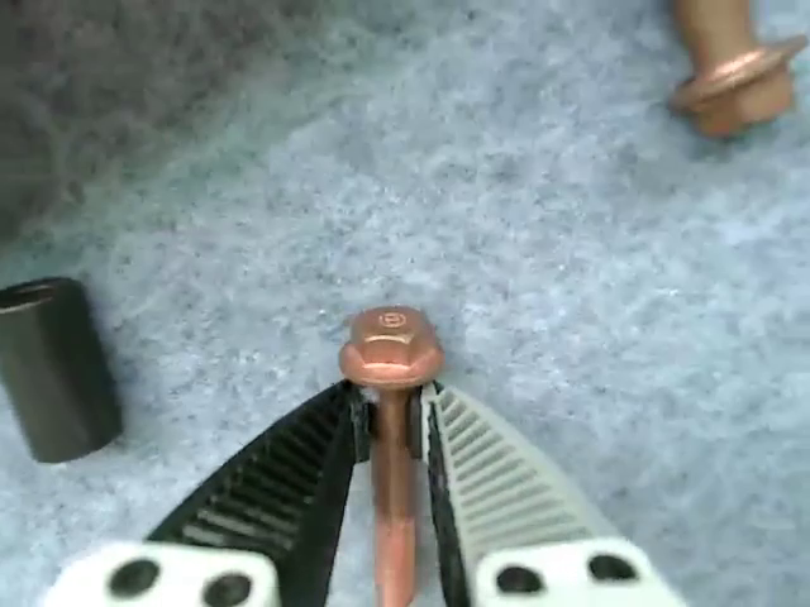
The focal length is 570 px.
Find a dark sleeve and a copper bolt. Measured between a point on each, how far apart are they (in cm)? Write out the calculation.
Dark sleeve: pixel (57, 367), depth ≈ 11.5 cm
Copper bolt: pixel (394, 430), depth ≈ 12.0 cm
Offset in the image plane ≈ 6.9 cm
Depth offset = 12.0 - 11.5 = 0.5 cm
Straight-line distance = √(offset in the image plane² + depth offset²) = √(6.9² + 0.5²) = 6.9 cm
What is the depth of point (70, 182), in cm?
11.1
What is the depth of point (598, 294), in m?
0.120
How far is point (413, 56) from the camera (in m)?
0.102
